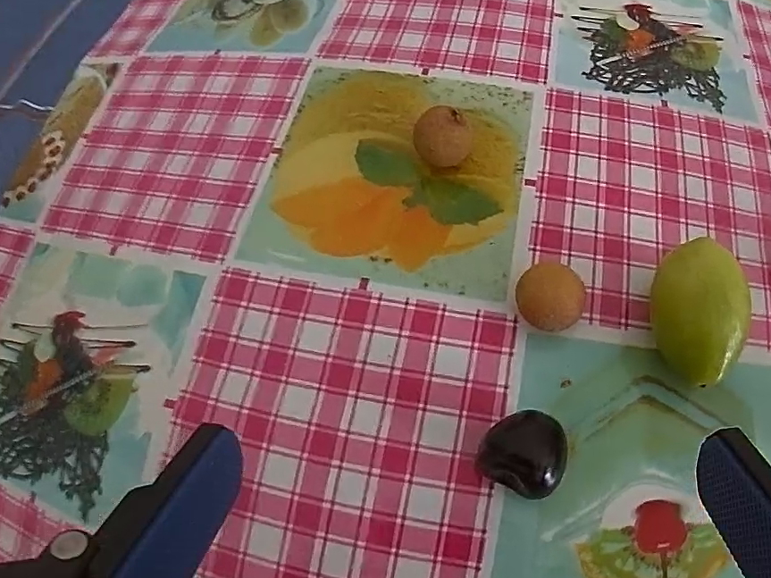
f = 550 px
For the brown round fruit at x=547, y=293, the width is 2.5 cm.
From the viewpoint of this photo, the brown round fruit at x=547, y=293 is 18.7 cm away.
